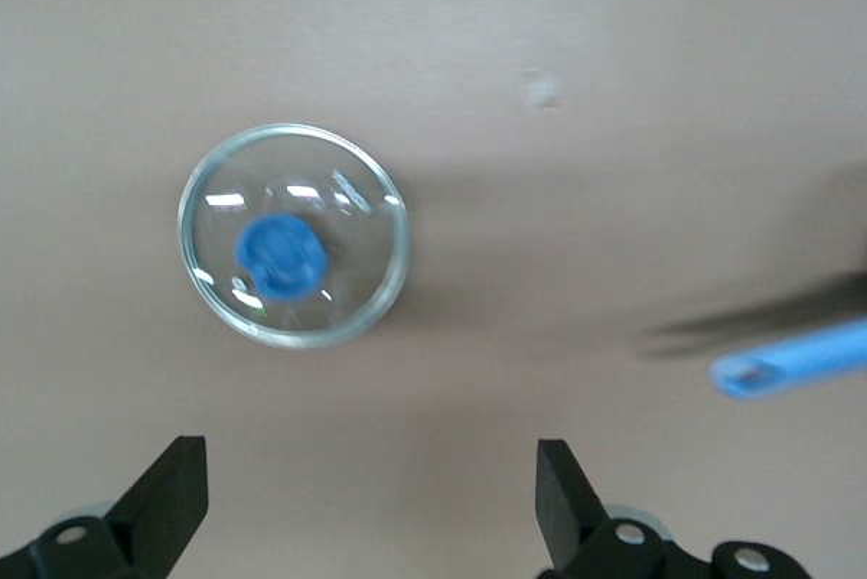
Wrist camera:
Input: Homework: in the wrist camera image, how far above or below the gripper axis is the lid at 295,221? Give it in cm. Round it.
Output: up: 5 cm
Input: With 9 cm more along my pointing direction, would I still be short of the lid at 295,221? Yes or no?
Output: yes
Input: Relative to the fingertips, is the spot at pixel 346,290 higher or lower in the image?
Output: higher
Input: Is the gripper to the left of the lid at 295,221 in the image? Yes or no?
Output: no
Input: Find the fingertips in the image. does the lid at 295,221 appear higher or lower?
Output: higher
